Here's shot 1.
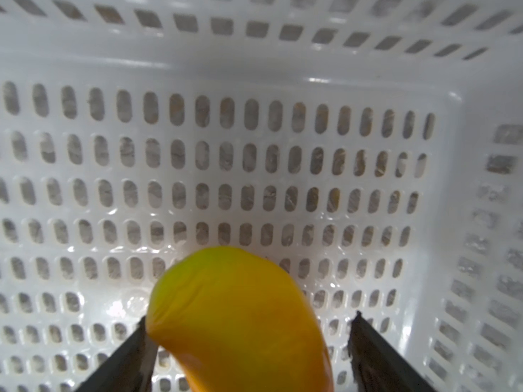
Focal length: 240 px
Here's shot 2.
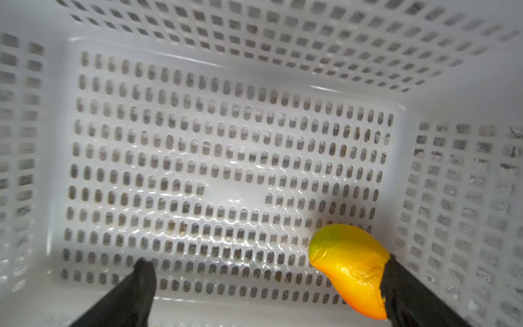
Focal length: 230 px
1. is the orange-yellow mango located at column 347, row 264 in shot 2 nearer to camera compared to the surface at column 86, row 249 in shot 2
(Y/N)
Y
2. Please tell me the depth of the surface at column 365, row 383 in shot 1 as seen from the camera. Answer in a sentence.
The surface at column 365, row 383 in shot 1 lies at roughly 8.6 centimeters from the camera.
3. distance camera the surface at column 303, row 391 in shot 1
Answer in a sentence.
The surface at column 303, row 391 in shot 1 appears at a camera distance of 7.5 centimeters.
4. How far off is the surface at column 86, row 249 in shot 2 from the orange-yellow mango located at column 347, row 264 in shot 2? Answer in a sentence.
The 3D distance between the orange-yellow mango located at column 347, row 264 in shot 2 and the surface at column 86, row 249 in shot 2 comes to 20.2 centimeters.
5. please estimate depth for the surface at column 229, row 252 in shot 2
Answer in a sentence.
From the look of it, the surface at column 229, row 252 in shot 2 is 20.3 centimeters from the camera.
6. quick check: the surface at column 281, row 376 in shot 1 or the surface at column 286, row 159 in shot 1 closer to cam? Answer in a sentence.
Of the two, the surface at column 281, row 376 in shot 1 and the surface at column 286, row 159 in shot 1, the one nearest the camera is the surface at column 281, row 376 in shot 1.
